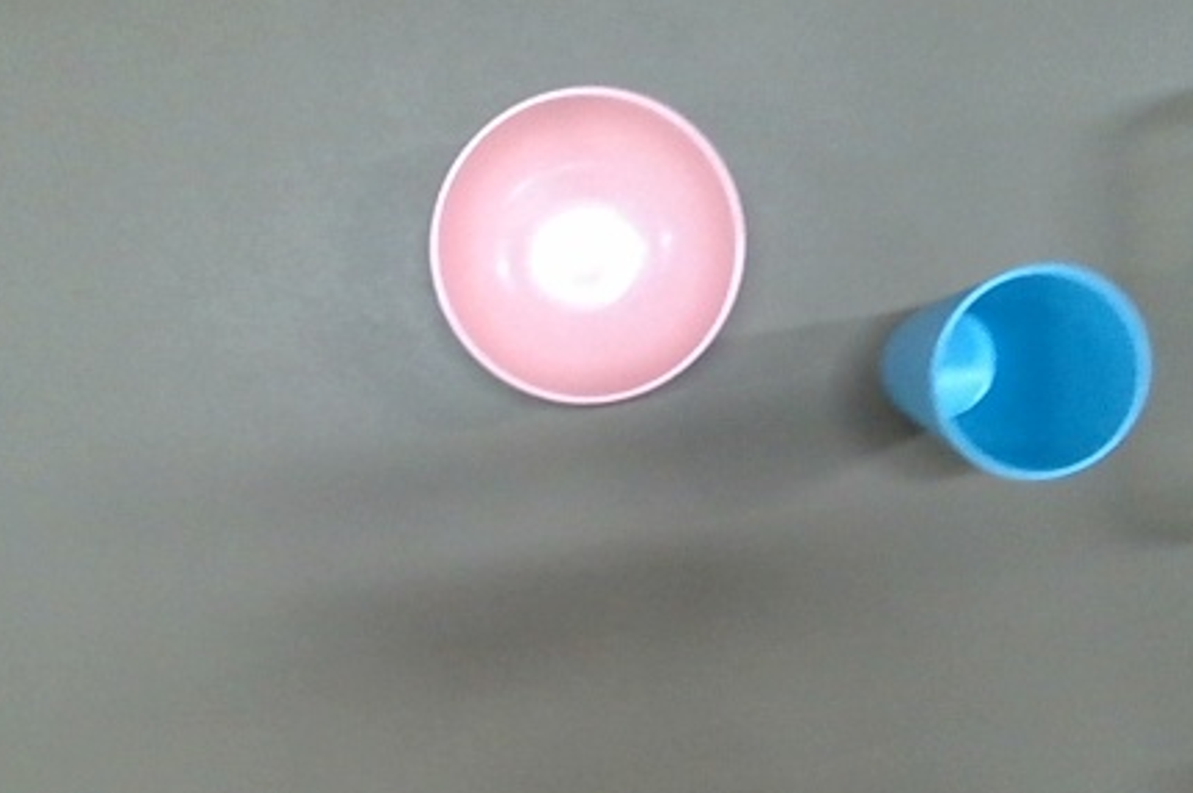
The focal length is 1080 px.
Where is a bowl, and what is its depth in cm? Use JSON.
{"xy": [589, 225], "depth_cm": 50.6}
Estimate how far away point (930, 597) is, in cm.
53.4
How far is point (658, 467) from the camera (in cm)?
52.9
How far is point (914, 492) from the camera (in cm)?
52.8
